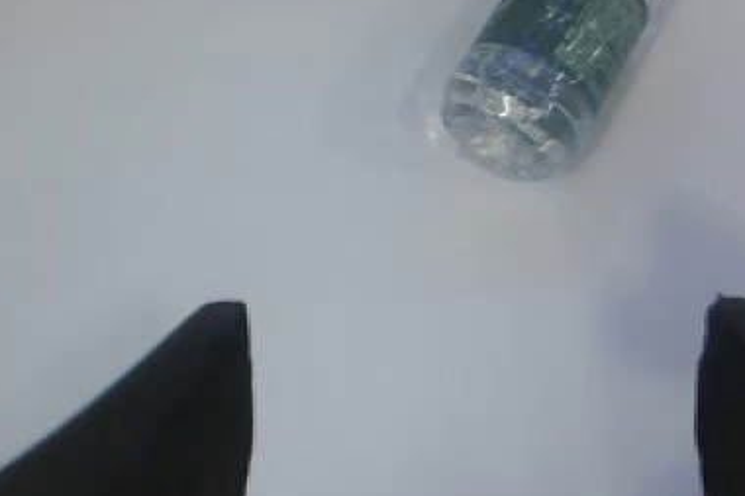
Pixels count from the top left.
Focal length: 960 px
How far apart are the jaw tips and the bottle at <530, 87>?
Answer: Approximately 0.260m
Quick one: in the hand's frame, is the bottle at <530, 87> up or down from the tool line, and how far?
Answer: Down: 0.052m
